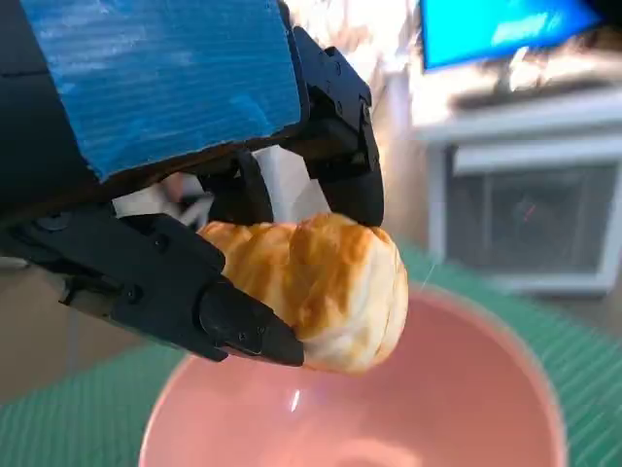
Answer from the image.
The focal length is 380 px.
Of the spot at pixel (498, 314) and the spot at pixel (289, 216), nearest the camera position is the spot at pixel (498, 314).
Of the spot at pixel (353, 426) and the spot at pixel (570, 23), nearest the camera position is the spot at pixel (353, 426).
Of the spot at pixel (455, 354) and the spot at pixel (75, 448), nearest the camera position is the spot at pixel (455, 354).
